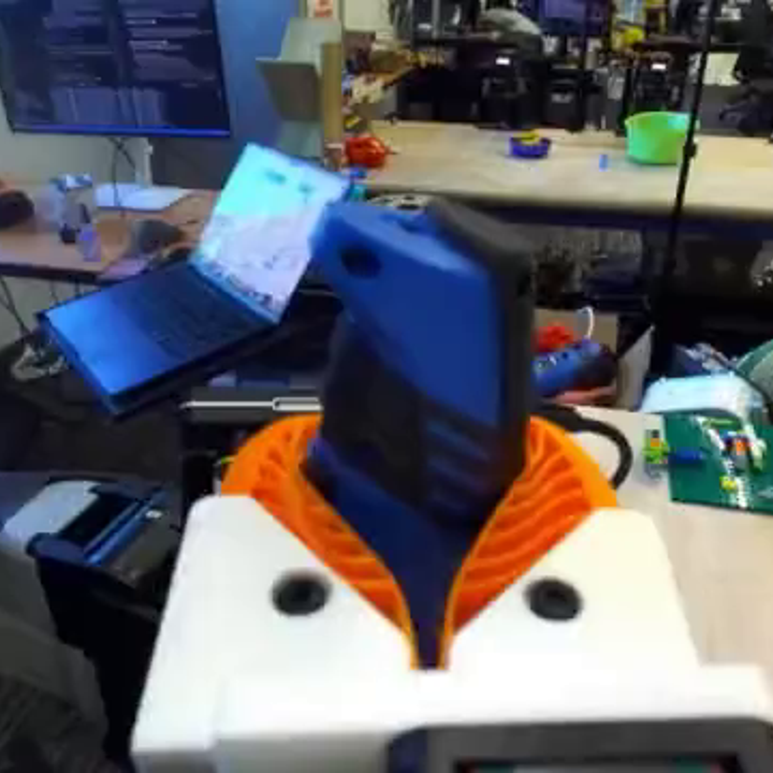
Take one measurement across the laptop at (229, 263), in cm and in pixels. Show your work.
Real size ≈ 43.5 cm
Edges: (86, 380), (338, 176)
Size in pixels = √((338 - 86)² + (380 - 176)²) = 324 px
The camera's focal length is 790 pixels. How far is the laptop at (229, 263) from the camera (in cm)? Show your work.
Distance from the camera = focal length · real size / size in pixels = 790 · 43.5 / 324 = 106.1 cm
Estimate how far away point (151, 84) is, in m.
1.885
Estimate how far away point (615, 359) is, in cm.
120.1
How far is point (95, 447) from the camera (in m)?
2.460
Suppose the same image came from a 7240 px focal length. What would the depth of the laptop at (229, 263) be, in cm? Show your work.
Distance from the camera = focal length · real size / size in pixels = 7240 · 43.5 / 324 = 972.0 cm
